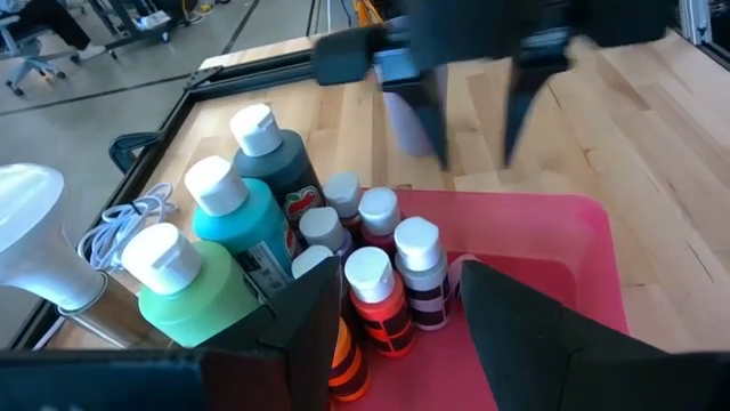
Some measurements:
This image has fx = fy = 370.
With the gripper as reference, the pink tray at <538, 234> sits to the right.
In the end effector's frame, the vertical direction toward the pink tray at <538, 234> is down.
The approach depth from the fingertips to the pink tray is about 16.8 cm.
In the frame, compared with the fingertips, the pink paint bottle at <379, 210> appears higher.
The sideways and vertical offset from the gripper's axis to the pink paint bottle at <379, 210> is 0.3 cm to the left and 2.8 cm down.
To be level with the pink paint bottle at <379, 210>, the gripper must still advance 13.0 cm.
